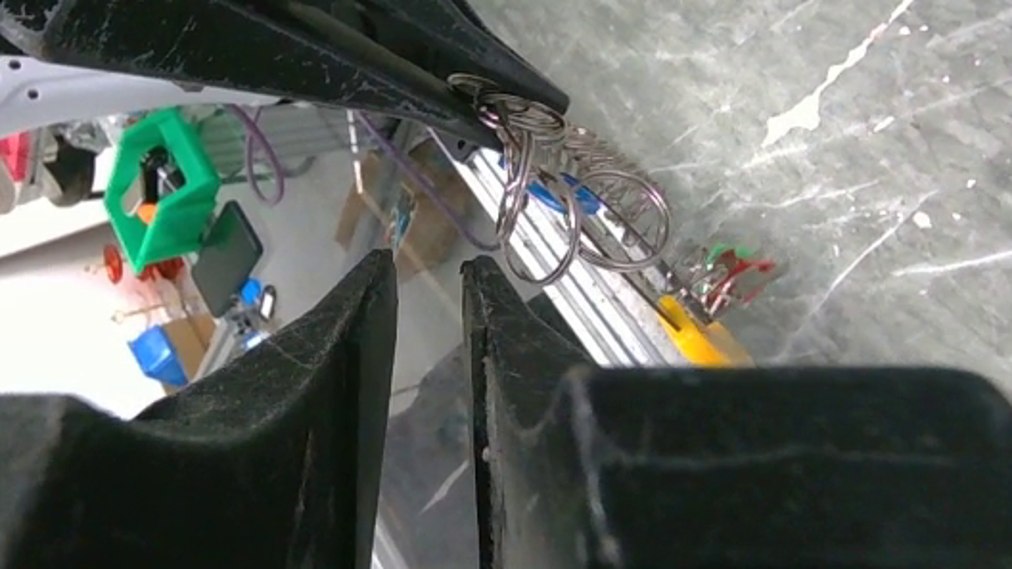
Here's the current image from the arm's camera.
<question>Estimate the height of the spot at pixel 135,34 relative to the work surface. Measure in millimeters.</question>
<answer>It's 377 millimeters up.</answer>
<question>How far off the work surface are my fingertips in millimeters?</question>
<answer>The tips are 331 millimeters up.</answer>
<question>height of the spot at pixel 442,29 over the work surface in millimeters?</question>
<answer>It's 314 millimeters up.</answer>
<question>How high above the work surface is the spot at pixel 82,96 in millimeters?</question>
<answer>It's 279 millimeters up.</answer>
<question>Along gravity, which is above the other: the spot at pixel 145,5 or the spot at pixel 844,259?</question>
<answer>The spot at pixel 145,5 is higher.</answer>
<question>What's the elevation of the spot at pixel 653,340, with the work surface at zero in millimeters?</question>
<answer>It's 0 millimeters up.</answer>
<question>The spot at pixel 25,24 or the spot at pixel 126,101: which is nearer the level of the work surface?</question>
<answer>It's the spot at pixel 126,101.</answer>
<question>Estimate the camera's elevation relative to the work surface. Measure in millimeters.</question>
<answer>The camera is at 429 millimeters.</answer>
